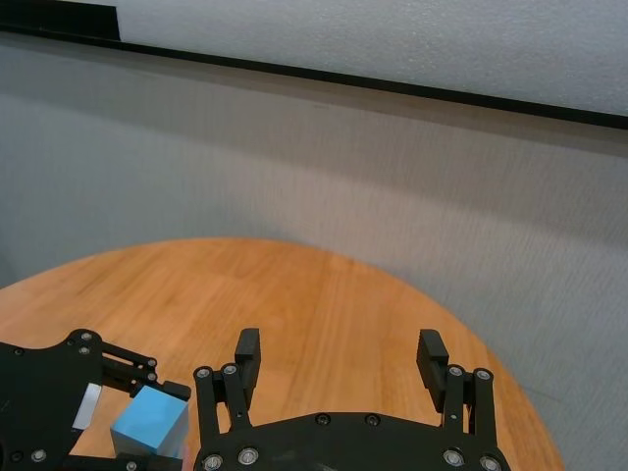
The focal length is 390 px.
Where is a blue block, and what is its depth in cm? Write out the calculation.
Pixel: (153, 424)
Opposite edges: (118, 419), (188, 423)
Apparent size = √((188 − 118)² + (423 − 419)²) = 70 px
Actual size ≈ 3.8 cm
Depth = focal length × actual size ÷ apparent size = 390 × 3.8 ÷ 70 = 21.2 cm
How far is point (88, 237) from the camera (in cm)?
83.9
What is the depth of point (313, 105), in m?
0.497
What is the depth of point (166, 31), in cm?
52.6
